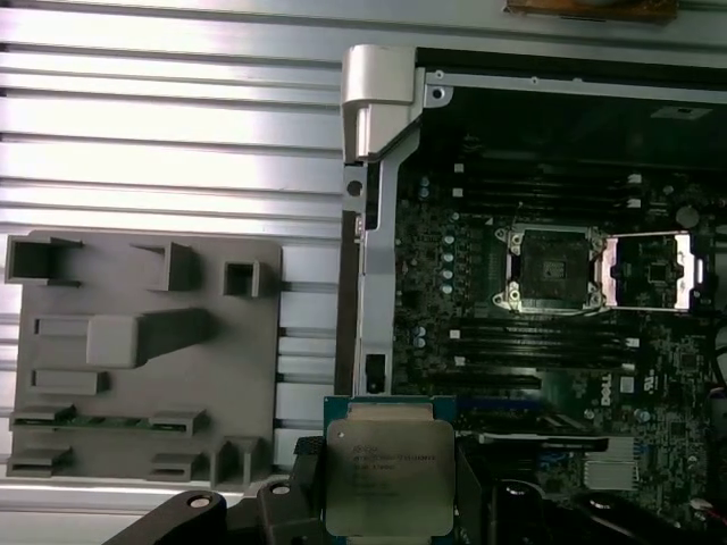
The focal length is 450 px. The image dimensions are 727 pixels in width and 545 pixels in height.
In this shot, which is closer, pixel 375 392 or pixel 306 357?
pixel 375 392

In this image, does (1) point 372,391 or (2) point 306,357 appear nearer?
(1) point 372,391

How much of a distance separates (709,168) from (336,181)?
12.55 inches

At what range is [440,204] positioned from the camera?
37.8 centimetres

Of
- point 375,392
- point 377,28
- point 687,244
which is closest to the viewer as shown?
point 375,392

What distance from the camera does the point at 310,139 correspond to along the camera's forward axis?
40.0cm

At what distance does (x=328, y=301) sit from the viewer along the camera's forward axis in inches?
15.58

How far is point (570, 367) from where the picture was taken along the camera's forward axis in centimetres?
37.6

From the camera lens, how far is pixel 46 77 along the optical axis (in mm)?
396

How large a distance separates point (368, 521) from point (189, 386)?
280 mm

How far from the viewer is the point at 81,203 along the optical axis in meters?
0.393

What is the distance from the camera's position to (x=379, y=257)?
9.27 inches

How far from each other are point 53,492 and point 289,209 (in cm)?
31.6

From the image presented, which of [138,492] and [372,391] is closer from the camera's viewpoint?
[372,391]

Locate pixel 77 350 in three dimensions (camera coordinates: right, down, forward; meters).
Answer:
(-0.241, 0.062, 0.380)

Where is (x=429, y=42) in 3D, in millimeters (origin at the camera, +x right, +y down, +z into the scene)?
(62, -213, 406)

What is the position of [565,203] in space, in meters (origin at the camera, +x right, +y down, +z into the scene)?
(0.173, -0.062, 0.380)

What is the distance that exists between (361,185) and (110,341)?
0.532 feet

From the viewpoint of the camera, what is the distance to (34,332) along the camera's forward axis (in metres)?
0.369

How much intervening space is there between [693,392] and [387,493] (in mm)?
362

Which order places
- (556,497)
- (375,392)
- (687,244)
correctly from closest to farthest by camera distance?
1. (375,392)
2. (687,244)
3. (556,497)

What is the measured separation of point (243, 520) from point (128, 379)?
0.327m

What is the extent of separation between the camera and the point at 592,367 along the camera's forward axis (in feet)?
1.229
